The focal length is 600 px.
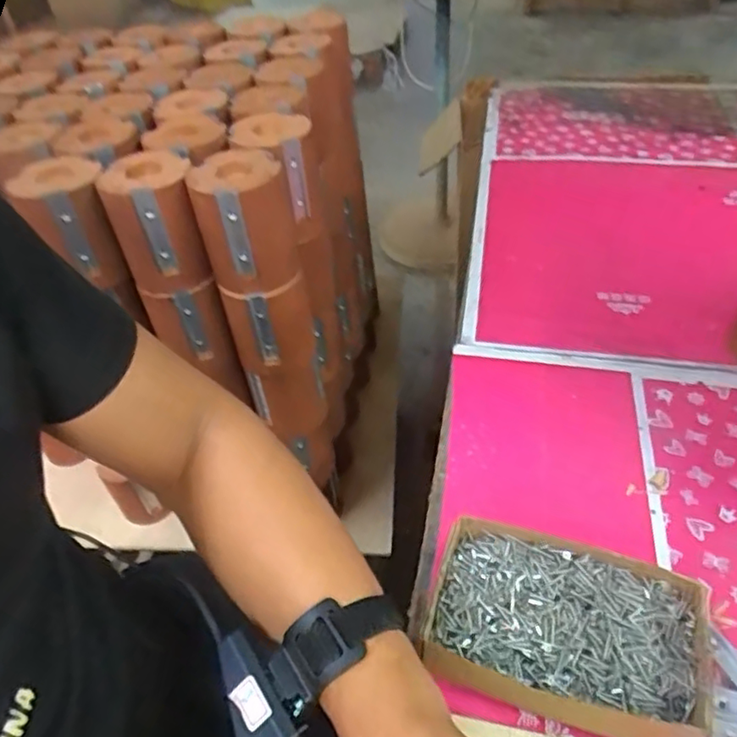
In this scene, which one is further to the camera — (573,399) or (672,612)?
(573,399)

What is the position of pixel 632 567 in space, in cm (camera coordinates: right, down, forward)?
(18.4, 13.8, 41.5)

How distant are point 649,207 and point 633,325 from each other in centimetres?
31.6

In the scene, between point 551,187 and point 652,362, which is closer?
point 652,362

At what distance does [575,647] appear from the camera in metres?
0.393

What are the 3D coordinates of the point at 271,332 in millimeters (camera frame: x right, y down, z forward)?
(-91, -34, 557)

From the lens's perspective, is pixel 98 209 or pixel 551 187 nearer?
pixel 98 209

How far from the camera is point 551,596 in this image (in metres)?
0.414

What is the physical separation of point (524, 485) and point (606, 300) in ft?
0.903

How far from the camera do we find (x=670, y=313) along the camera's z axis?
2.160ft

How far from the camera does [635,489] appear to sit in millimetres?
508

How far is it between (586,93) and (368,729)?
1055mm

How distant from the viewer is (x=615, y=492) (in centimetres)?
50.9

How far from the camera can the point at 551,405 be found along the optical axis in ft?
1.903

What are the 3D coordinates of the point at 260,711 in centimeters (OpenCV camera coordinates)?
(-5.6, 17.9, 31.1)

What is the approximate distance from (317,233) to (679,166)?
57.4 cm

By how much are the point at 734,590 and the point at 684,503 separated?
0.075 m

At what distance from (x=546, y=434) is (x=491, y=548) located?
0.519 feet

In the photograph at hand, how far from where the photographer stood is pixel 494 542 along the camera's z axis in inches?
17.28

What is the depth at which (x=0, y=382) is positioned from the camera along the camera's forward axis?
0.267 m

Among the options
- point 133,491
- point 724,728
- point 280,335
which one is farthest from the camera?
point 133,491

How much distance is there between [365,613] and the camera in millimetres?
324

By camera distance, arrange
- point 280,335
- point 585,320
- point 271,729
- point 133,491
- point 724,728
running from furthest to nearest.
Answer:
point 133,491, point 585,320, point 280,335, point 724,728, point 271,729
